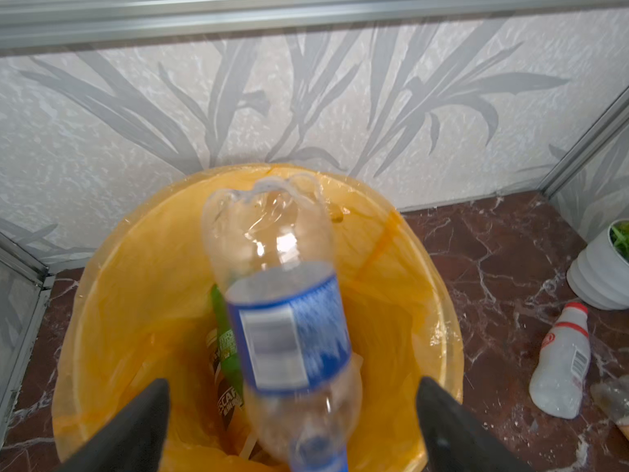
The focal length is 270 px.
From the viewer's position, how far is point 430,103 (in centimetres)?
49.1

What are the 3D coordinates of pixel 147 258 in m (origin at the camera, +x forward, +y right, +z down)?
(0.241, -0.155, 0.020)

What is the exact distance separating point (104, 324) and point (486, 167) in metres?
0.745

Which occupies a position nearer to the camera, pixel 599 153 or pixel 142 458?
pixel 142 458

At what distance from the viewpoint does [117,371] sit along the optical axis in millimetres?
192

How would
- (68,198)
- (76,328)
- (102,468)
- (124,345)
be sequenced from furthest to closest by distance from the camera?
(68,198) → (124,345) → (76,328) → (102,468)

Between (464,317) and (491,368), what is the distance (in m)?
0.083

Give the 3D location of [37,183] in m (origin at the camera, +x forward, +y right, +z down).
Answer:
(0.401, -0.443, -0.079)

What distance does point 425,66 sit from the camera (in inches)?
17.22

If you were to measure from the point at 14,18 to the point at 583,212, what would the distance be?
1035 mm

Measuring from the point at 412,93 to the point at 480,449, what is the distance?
49.5cm

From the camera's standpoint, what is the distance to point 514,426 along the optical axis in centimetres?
43.5

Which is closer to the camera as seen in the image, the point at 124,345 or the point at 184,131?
the point at 124,345

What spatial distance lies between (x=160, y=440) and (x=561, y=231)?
2.713 feet

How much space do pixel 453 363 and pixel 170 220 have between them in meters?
0.254

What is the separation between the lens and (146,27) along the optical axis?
0.898 ft

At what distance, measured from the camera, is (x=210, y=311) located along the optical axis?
0.340 m

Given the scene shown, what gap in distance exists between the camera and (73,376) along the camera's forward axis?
0.506 feet

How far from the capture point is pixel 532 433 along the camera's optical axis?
1.415 ft

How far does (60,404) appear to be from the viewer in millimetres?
146

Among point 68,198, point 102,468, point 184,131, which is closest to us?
point 102,468

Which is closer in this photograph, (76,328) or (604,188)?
(76,328)

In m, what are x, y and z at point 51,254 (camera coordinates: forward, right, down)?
(0.518, -0.541, 0.035)
